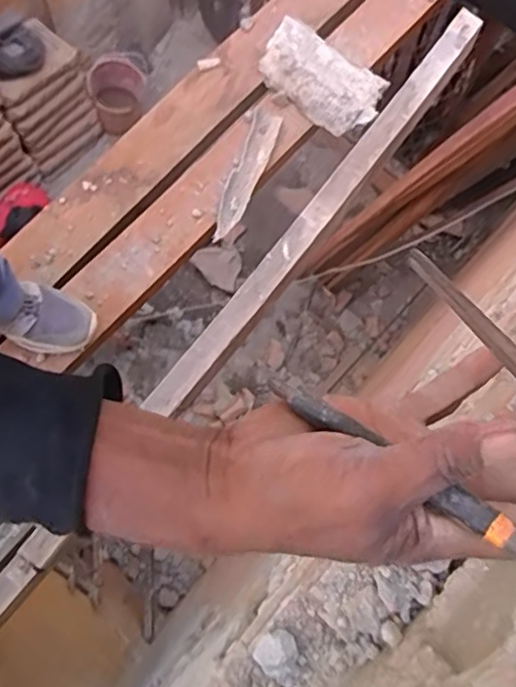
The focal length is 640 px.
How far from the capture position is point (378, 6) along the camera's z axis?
1387 mm

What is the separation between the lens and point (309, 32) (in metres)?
1.324

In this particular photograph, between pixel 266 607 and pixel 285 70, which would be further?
pixel 285 70

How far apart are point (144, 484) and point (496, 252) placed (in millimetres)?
1720

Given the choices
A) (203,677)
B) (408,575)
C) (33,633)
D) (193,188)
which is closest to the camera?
(408,575)

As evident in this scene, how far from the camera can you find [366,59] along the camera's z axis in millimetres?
1400

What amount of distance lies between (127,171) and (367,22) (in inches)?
24.07

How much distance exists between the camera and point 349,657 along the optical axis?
80.7 cm

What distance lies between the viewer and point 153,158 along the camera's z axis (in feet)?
4.133

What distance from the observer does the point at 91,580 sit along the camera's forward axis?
2.282m

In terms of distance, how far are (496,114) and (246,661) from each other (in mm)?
1812

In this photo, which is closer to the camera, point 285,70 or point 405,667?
point 405,667

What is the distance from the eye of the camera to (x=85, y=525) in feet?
0.938

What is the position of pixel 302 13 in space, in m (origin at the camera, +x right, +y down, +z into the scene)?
(0.091, -0.686, 1.355)

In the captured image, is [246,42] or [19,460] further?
[246,42]

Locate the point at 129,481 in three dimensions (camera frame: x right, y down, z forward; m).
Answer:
(-0.057, 0.062, 0.284)

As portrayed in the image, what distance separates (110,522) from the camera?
283 millimetres

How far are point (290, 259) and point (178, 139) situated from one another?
37.2 cm

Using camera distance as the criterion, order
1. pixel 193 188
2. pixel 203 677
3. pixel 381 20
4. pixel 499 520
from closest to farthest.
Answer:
pixel 499 520, pixel 203 677, pixel 193 188, pixel 381 20

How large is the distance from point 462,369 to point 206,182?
1001 millimetres

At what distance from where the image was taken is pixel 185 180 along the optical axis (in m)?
1.245

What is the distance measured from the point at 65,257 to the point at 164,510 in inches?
38.80

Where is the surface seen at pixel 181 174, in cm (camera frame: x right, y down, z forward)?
(-14.9, -32.6, 124.9)
